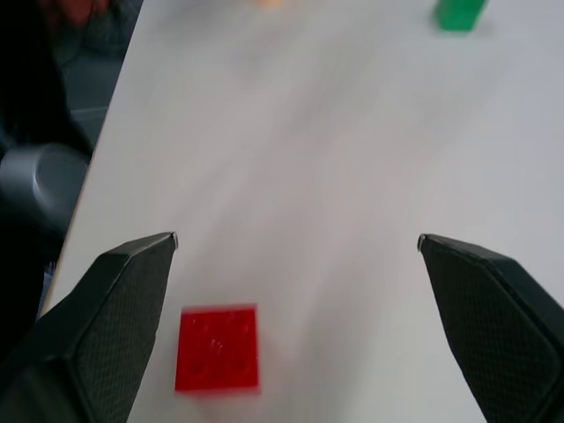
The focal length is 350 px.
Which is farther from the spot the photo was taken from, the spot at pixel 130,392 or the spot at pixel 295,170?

That's the spot at pixel 295,170.

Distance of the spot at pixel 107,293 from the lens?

Around 6.3 cm.

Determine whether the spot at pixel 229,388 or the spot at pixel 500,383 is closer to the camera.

That would be the spot at pixel 500,383.

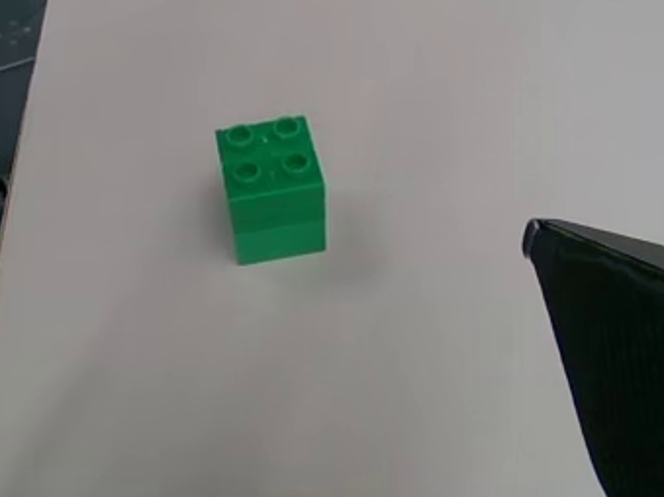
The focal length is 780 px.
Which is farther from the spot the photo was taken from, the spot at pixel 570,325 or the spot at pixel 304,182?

That's the spot at pixel 304,182.

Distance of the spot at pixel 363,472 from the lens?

Around 21.7 cm.

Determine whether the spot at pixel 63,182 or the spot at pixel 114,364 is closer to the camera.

That would be the spot at pixel 114,364.

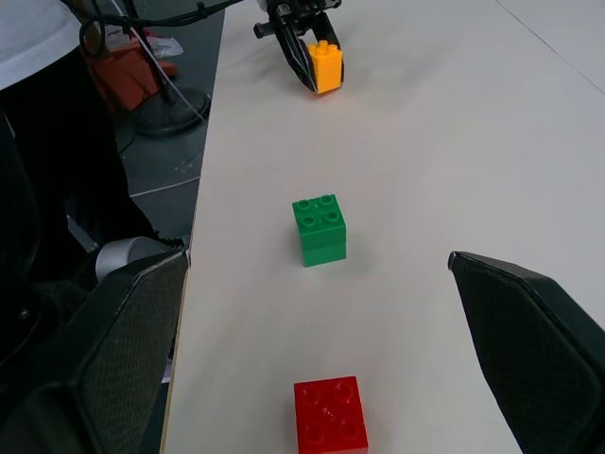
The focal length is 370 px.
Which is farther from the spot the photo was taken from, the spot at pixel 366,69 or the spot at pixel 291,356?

That's the spot at pixel 366,69.

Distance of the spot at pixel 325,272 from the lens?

Around 25.5 cm.

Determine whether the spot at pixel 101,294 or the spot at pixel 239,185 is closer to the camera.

That would be the spot at pixel 101,294.

